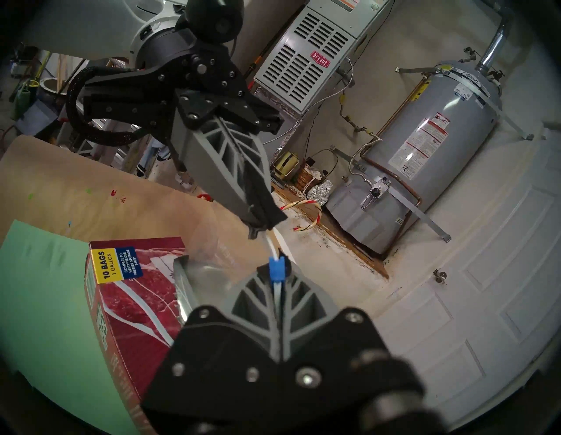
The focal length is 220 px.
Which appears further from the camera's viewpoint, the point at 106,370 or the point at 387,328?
the point at 387,328

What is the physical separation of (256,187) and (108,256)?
4.55 inches

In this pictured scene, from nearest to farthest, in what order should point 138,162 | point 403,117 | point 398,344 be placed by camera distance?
point 398,344
point 138,162
point 403,117

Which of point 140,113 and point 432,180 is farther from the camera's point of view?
point 432,180

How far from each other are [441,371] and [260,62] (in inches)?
83.47

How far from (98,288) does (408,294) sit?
1.513m

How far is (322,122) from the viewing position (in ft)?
5.815

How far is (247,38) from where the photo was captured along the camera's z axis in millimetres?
1250

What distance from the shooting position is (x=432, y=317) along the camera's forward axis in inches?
38.97

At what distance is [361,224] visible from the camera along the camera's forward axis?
139.6 centimetres

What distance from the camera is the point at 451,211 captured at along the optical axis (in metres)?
1.300

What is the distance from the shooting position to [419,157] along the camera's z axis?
1266 mm

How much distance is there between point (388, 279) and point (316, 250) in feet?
1.823

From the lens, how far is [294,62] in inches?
43.23

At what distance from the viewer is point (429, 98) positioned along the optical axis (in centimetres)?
124.2

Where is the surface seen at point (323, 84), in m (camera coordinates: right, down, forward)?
(0.253, -0.717, 1.124)

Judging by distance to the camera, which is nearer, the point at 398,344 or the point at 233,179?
the point at 233,179

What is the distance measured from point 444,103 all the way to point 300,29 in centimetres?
100.6

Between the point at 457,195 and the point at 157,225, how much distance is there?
175.9cm

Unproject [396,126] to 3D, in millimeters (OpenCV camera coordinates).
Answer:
(820, -599, 1378)

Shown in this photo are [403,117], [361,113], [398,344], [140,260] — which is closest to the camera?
[140,260]

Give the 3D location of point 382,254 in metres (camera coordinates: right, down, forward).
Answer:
(0.793, 0.306, 1.554)

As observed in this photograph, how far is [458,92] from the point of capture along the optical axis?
111.7cm
